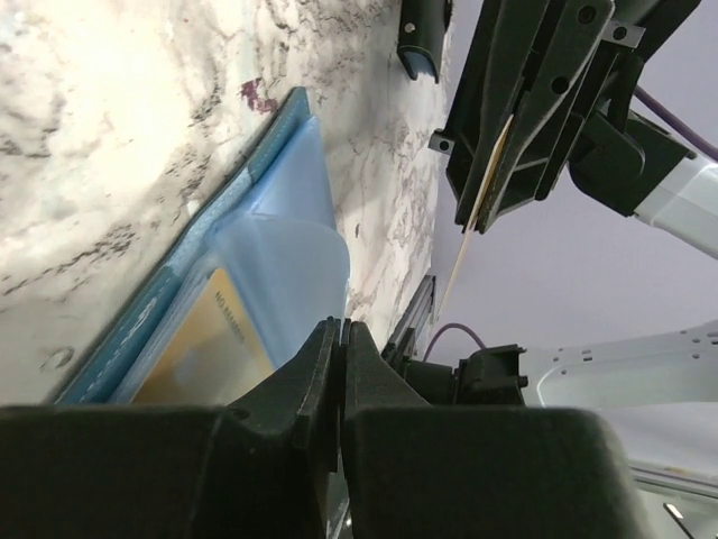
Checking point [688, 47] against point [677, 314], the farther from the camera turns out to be point [677, 314].
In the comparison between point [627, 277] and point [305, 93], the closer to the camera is point [305, 93].
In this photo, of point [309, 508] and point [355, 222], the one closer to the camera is point [309, 508].
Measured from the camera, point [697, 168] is 29.2 cm away.
